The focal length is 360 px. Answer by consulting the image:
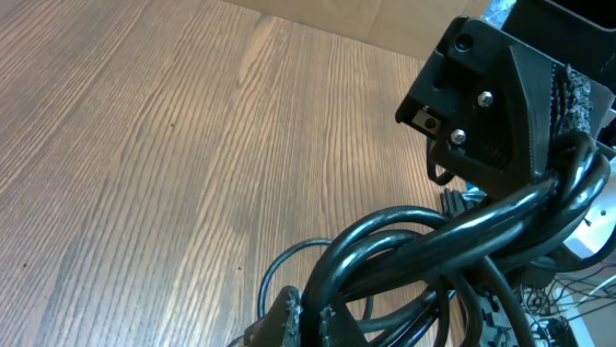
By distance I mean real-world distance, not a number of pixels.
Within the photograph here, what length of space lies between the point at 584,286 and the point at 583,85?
1744 millimetres

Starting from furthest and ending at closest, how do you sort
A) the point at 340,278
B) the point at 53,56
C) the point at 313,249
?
the point at 53,56, the point at 313,249, the point at 340,278

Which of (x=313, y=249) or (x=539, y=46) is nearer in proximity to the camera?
(x=539, y=46)

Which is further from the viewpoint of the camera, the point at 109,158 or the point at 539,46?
the point at 109,158

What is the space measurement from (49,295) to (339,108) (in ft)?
1.63

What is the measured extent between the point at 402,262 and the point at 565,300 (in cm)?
178.5

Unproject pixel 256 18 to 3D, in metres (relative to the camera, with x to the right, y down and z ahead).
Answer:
(-0.109, -0.331, 0.766)

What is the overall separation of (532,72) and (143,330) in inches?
15.51

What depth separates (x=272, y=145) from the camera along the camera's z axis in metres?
0.56

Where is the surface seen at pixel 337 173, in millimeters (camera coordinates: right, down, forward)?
(47, 0, 560)

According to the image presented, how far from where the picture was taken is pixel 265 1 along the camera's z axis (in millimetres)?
766

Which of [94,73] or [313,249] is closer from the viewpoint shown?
[313,249]

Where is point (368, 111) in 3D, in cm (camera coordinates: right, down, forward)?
(11.4, -11.8, 67.5)

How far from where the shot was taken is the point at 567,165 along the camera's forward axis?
0.11 metres

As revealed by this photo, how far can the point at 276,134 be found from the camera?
57.7 cm

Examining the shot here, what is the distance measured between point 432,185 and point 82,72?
584 millimetres

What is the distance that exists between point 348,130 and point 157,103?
313 mm

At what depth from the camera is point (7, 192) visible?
1.347ft

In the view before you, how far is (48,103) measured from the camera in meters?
0.50

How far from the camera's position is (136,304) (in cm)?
37.4

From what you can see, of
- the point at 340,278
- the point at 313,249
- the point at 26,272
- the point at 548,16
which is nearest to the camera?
the point at 340,278

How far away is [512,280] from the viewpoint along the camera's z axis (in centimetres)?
39.6

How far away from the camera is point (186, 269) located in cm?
41.0
